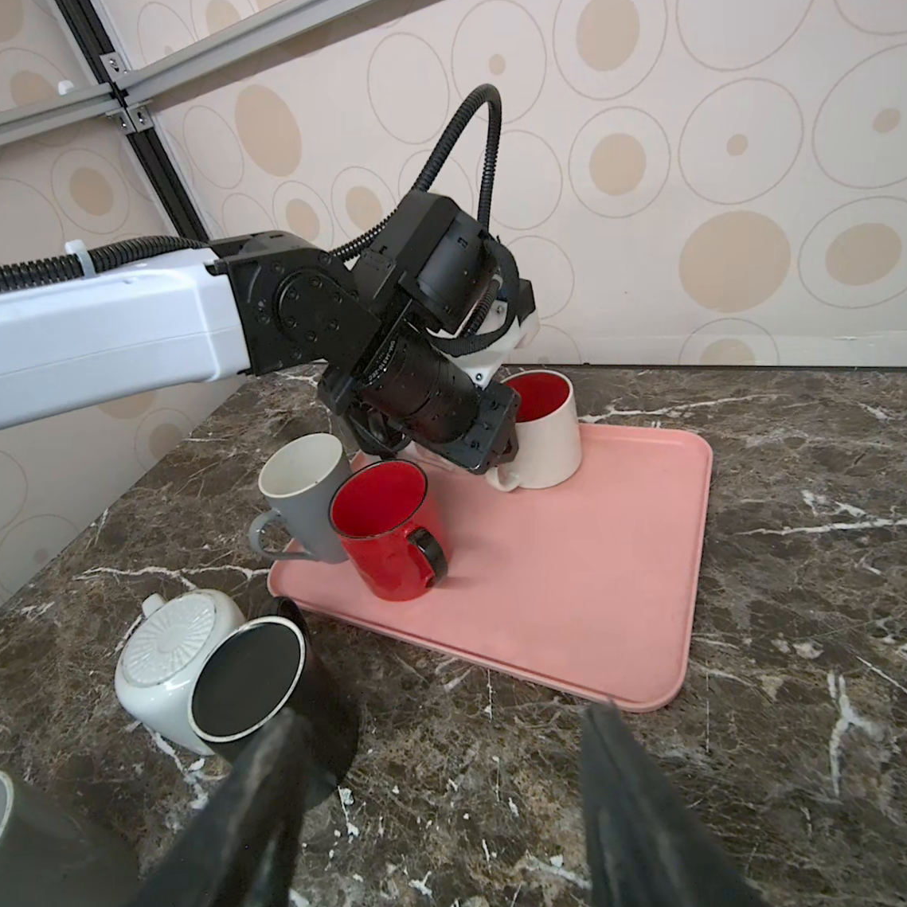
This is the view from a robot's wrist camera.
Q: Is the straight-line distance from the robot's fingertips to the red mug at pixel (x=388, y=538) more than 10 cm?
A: Yep.
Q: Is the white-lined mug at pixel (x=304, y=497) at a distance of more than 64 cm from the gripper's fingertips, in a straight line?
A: Nope.
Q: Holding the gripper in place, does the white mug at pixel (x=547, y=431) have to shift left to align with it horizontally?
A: Yep.
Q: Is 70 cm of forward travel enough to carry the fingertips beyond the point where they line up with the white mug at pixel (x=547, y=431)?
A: Yep.
